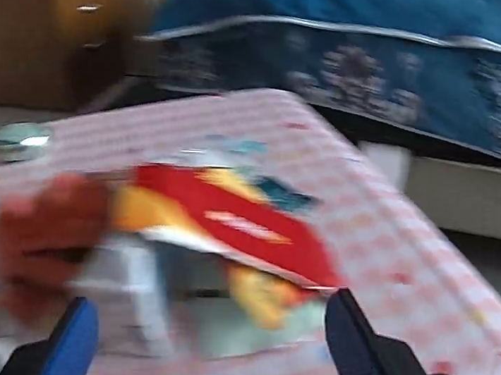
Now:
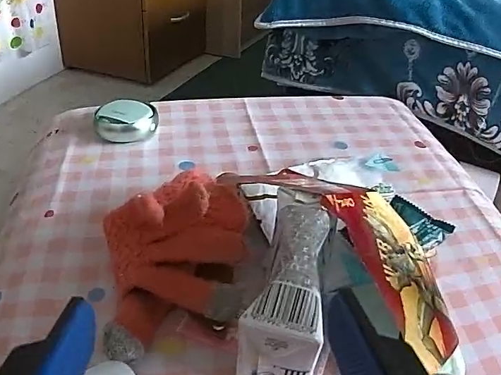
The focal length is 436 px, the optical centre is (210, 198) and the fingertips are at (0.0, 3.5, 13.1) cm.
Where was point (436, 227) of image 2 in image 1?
[300, 196]
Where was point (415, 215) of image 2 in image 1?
[278, 187]
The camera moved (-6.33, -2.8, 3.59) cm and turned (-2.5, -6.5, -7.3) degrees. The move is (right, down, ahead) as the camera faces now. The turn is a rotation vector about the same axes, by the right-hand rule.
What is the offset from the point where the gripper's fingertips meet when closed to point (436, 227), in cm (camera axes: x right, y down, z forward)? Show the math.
Same point in image 1: (300, 196)
Lens distortion: too large to triangulate
Estimated depth ≈ 28.7 cm
Right of the camera ≈ 16.5 cm
Down from the camera ≈ 2.1 cm
Offset = (right, down, depth) - fingertips = (16.5, 2.1, 28.7) - (0.0, 3.5, 13.1) = (16.5, -1.4, 15.6) cm
Would closing now pinch that exact spot? no
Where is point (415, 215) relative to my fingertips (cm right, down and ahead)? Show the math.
Same point in image 1: (278, 187)
Lens distortion: too large to triangulate
Estimated depth ≈ 29.5 cm
Right of the camera ≈ 15.1 cm
Down from the camera ≈ 1.2 cm
Offset = (right, down, depth) - fingertips = (15.1, 1.2, 29.5) - (0.0, 3.5, 13.1) = (15.1, -2.3, 16.4) cm
Would closing now pinch that exact spot? no
